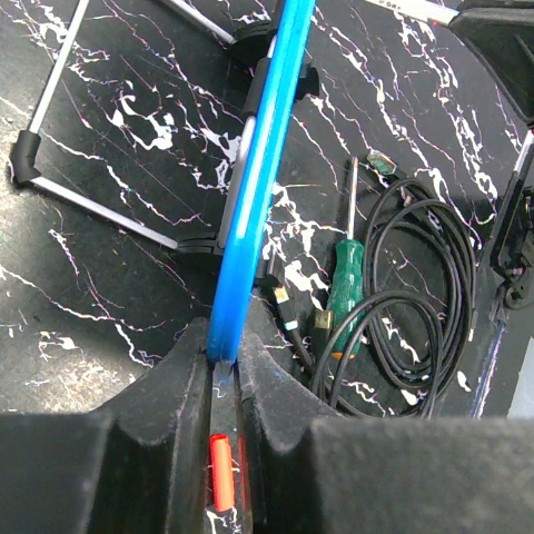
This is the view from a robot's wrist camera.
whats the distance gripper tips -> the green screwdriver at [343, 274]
Around 22.1 cm to the green screwdriver at [343, 274].
